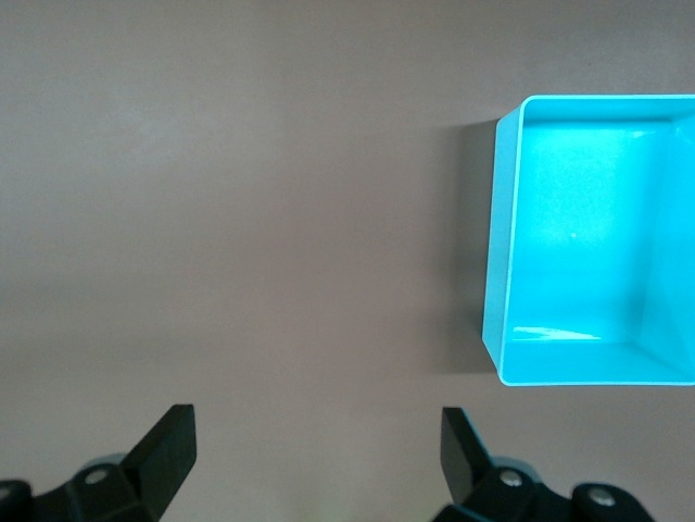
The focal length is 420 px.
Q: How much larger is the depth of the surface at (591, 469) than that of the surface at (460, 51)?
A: Approx. 113 millimetres.
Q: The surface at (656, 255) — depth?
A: Approx. 491 millimetres.
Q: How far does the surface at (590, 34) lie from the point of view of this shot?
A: Approx. 447 millimetres.
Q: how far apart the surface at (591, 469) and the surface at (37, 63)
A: Approx. 840 millimetres.
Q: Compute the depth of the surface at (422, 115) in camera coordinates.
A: Approx. 465 millimetres.
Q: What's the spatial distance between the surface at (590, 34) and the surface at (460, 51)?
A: Approx. 140 millimetres.
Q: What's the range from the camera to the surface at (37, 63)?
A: Approx. 456 millimetres.
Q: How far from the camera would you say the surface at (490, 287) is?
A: Approx. 490 millimetres.
